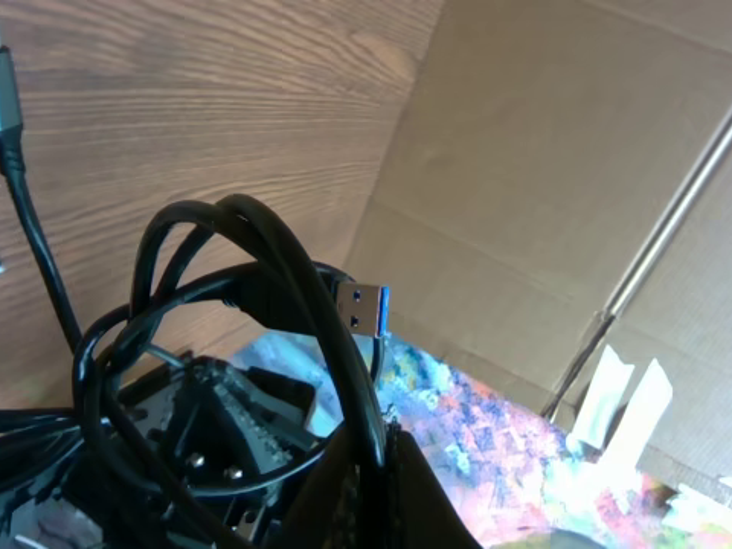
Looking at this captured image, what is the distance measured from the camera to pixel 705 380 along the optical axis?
0.733 m

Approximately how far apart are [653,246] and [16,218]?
29.76 inches

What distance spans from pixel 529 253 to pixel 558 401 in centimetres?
26.3

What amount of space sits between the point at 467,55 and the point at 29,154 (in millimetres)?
629

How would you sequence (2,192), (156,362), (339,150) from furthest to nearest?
(339,150)
(156,362)
(2,192)

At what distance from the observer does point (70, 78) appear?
0.944 ft

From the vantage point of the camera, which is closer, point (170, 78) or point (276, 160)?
point (170, 78)

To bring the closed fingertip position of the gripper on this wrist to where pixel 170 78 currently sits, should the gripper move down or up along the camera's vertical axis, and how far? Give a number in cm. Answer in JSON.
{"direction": "up", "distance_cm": 17.2}

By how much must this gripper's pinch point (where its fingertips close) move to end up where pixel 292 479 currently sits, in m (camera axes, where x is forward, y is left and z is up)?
(0.175, 0.042, -0.078)

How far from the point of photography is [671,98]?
65.6cm

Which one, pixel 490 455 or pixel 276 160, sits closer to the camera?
pixel 276 160

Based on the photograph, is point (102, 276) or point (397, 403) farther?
point (397, 403)

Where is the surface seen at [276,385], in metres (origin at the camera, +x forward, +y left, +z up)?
(0.309, 0.055, -0.068)

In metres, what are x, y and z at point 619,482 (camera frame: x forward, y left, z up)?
(0.840, -0.441, -0.361)

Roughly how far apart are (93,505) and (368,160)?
22.46 inches

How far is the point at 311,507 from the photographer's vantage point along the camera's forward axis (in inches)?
2.49

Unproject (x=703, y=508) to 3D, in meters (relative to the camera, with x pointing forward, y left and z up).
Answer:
(0.790, -0.556, -0.385)

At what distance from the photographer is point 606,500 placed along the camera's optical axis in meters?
0.859

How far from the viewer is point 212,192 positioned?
0.462 meters

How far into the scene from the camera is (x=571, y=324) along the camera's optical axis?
31.22 inches

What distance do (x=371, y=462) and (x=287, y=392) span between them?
0.233m

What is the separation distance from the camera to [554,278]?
0.785 metres

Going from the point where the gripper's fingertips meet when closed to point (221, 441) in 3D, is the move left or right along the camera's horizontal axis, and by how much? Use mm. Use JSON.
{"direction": "left", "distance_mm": 73}

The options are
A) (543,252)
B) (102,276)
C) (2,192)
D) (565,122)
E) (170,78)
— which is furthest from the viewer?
(543,252)

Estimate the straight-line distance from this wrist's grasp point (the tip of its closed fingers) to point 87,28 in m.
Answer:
0.300

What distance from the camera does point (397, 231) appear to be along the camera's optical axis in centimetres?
87.2

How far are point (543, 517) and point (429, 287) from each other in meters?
0.493
